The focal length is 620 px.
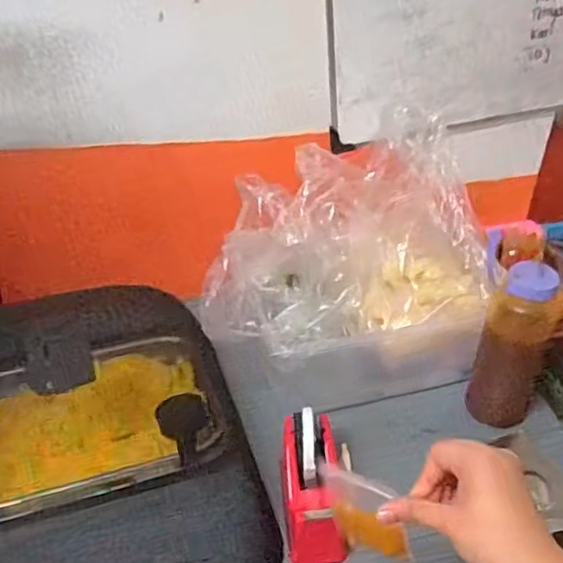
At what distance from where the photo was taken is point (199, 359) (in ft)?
2.716

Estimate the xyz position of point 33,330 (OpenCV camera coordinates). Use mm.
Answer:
(-293, 69, 787)

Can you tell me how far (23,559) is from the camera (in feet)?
2.026

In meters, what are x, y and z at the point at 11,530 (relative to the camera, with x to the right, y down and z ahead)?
(-0.270, 0.259, 0.636)

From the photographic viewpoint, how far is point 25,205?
106.1 cm

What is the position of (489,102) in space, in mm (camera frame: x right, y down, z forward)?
(317, -258, 943)

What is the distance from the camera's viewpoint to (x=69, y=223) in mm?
1091

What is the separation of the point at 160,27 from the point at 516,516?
2.875 feet

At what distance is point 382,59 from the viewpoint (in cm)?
86.4

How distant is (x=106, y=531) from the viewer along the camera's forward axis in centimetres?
63.9

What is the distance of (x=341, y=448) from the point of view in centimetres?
73.9

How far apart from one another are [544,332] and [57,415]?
618 mm

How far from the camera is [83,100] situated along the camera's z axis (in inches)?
39.93

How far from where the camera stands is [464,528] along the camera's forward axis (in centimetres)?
36.4
